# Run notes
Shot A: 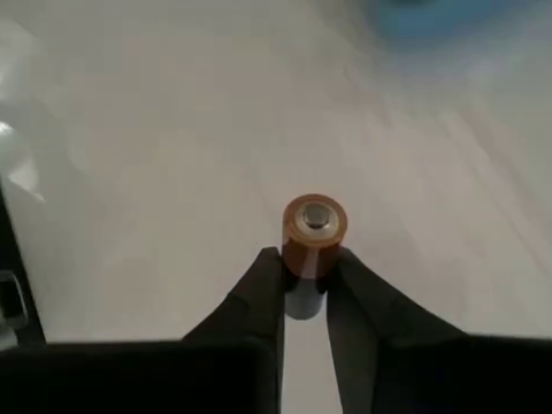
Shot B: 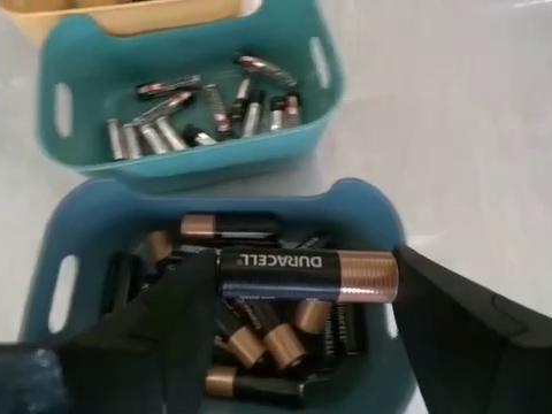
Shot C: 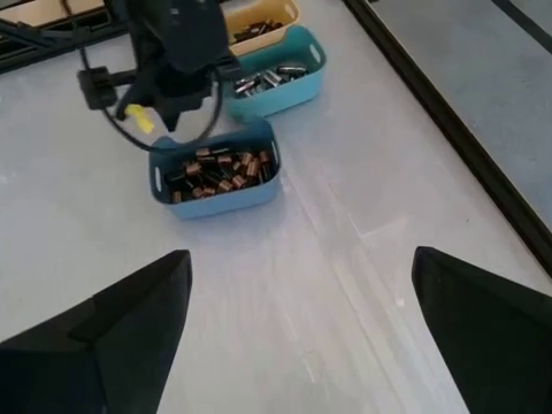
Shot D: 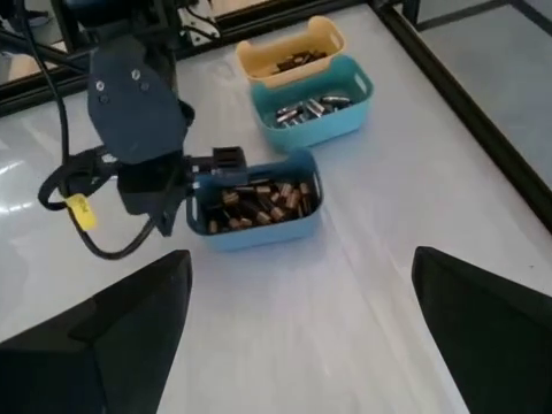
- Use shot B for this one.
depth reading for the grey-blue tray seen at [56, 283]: 166 millimeters
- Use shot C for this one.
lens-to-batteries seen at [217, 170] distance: 486 millimeters
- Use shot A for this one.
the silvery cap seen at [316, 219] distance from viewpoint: 96 millimeters
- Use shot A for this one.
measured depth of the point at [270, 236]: 274 millimeters
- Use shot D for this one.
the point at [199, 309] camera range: 429 millimeters
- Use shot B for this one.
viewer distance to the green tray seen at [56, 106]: 198 millimeters
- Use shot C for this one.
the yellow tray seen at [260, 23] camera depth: 627 millimeters
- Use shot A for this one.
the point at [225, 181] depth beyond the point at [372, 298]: 215 millimeters
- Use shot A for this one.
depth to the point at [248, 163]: 285 millimeters
